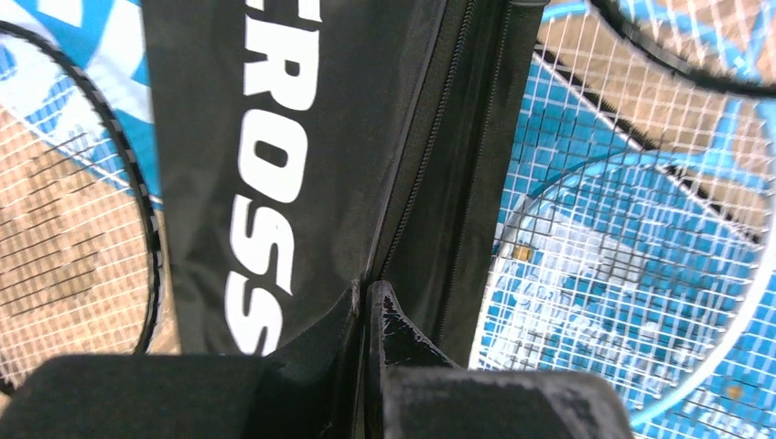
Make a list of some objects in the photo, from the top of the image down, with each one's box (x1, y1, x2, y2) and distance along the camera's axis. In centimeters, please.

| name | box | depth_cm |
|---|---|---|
| black racket | [588, 0, 776, 98] | 22.1 |
| black racket | [0, 21, 162, 394] | 26.2 |
| blue badminton racket | [469, 100, 776, 426] | 22.7 |

